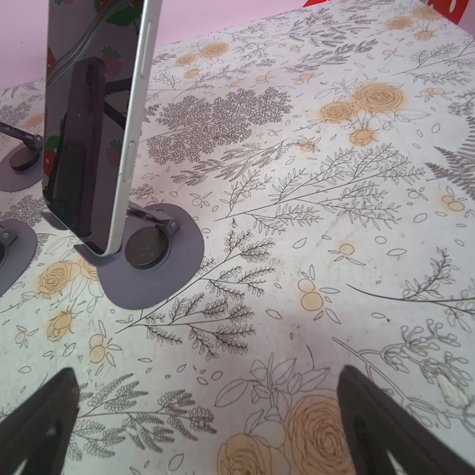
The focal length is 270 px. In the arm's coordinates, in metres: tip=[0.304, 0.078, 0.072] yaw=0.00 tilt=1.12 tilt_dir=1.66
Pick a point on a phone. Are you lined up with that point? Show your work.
Phone: pixel (100, 38)
Spot straight below the gripper: (228, 403)
Offset right in the image ≈ -0.029 m
Offset up in the image ≈ 0.110 m
Image right, in the arm's axes = (cos(yaw), sin(yaw)) = (cos(0.00), sin(0.00)) = (1.000, 0.000)
Image up, in the arm's axes = (-sin(yaw), cos(yaw)) = (0.000, 1.000)
Move = offset right × image right + offset up × image up = -0.029 × (1.000, 0.000) + 0.110 × (0.000, 1.000) = (-0.029, 0.110) m
Target = tip + move = (0.304, 0.078) + (-0.029, 0.110) = (0.275, 0.188) m
Length of the move = √((-0.029)² + 0.110²) = 0.114 m
Lined up (within 0.02 m)? 0.114 ≥ 0.02, so no
